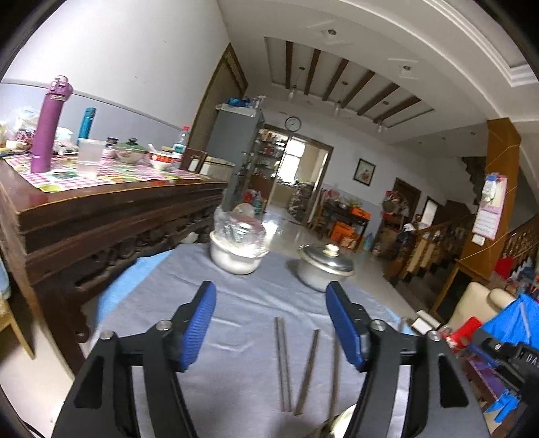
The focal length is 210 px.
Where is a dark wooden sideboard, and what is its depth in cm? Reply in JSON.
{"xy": [101, 216], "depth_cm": 28.5}
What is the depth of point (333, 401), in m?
0.26
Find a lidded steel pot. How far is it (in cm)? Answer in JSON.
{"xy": [325, 268], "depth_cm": 62.4}
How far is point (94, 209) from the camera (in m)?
0.26
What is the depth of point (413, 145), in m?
3.83
